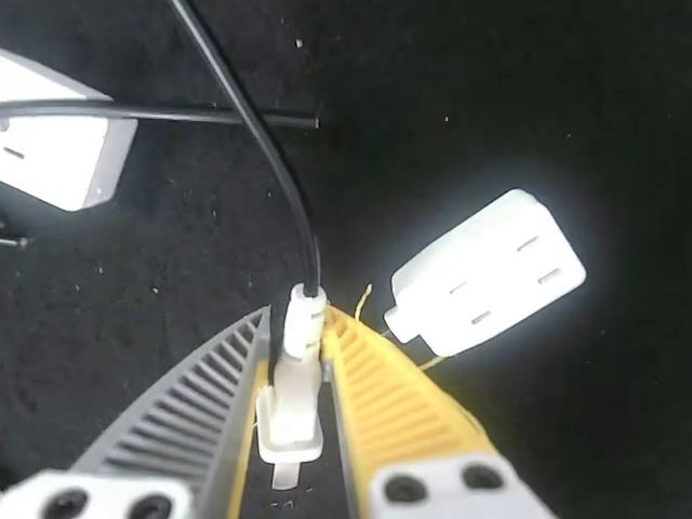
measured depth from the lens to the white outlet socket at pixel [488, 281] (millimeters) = 138
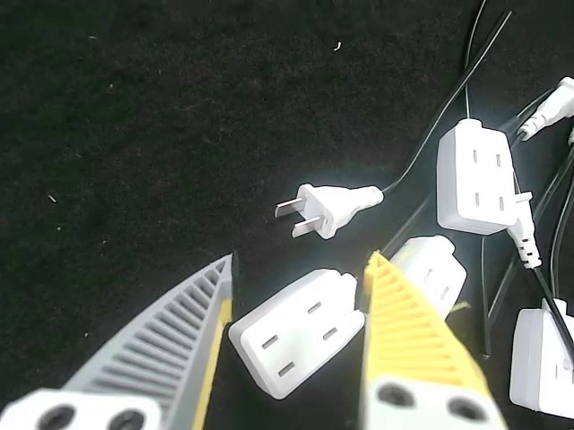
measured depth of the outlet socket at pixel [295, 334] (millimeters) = 146
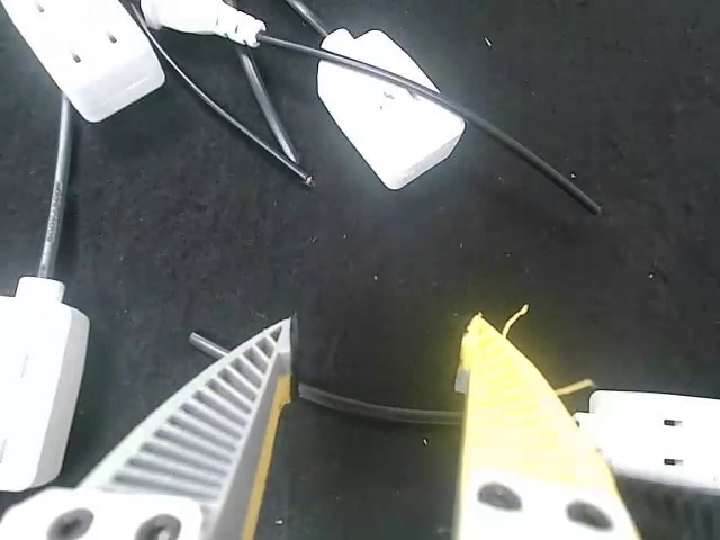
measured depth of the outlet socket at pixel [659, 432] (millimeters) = 159
